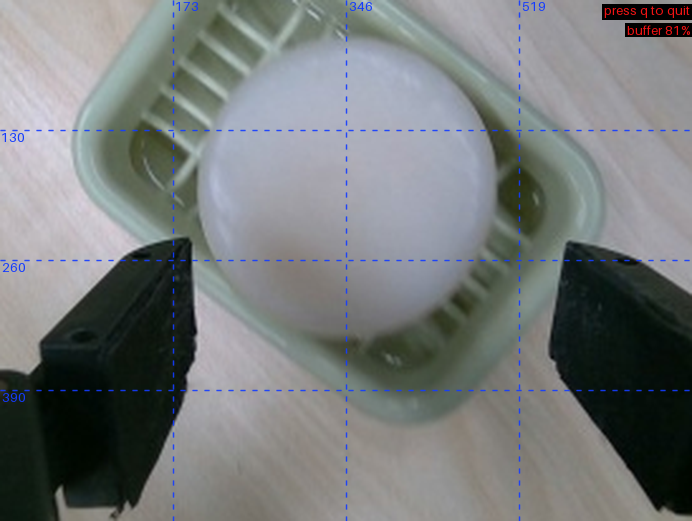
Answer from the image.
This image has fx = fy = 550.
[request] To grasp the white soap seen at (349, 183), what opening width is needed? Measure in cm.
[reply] The white soap seen at (349, 183): about 6 centimeters.
